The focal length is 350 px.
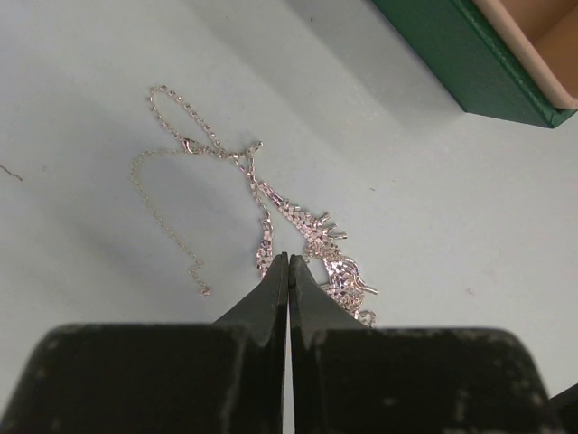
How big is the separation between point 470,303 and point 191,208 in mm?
154

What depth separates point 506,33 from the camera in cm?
8.8

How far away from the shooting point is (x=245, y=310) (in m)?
0.087

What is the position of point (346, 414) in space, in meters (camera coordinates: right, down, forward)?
(0.005, 0.017, 0.030)

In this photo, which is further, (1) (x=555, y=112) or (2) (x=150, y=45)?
(2) (x=150, y=45)

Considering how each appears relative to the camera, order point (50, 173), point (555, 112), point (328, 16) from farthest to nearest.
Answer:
point (50, 173), point (328, 16), point (555, 112)

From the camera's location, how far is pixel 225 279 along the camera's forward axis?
18.8 centimetres

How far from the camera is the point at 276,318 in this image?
3.25 inches

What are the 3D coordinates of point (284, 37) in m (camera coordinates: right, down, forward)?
(-0.003, -0.075, 0.145)

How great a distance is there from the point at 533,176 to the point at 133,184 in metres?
0.187

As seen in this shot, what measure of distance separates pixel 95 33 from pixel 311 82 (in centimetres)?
9.3

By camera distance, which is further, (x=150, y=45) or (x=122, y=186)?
(x=122, y=186)

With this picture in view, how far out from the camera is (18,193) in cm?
17.4

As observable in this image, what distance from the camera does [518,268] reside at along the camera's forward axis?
0.178 m

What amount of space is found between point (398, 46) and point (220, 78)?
0.249ft

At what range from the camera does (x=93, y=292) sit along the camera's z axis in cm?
19.4

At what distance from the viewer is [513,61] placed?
9.3 cm
